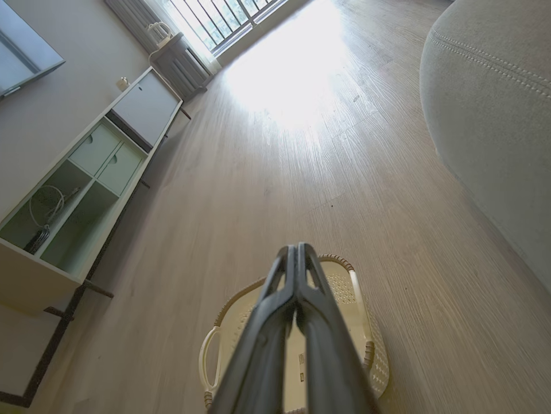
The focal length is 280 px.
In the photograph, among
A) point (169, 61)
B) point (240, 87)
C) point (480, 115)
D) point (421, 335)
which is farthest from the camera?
point (169, 61)

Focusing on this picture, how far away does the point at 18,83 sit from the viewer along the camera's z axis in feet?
5.163

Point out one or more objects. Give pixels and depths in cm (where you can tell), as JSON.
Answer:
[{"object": "basket", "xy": [351, 321]}, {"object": "low white cabinet", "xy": [76, 183], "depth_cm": 138.4}, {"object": "seat", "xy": [530, 132], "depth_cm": 22.6}]

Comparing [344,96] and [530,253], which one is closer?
[530,253]

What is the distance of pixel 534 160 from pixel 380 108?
753 mm

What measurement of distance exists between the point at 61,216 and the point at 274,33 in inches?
97.21

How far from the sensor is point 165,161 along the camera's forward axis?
84.81 inches

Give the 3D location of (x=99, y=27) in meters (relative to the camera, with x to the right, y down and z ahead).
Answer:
(-1.573, -1.607, 2.536)

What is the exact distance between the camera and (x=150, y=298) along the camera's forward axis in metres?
1.060

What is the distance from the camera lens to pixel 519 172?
262mm

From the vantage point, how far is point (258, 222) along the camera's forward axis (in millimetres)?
942

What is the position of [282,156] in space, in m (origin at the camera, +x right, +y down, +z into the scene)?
(0.028, -0.204, 1.122)

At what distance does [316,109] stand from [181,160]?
1086mm

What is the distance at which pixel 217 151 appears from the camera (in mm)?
1609

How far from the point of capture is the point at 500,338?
383 mm

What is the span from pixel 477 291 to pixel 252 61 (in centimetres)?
259.7

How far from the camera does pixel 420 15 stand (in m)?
1.150

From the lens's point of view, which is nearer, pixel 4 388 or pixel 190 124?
pixel 4 388
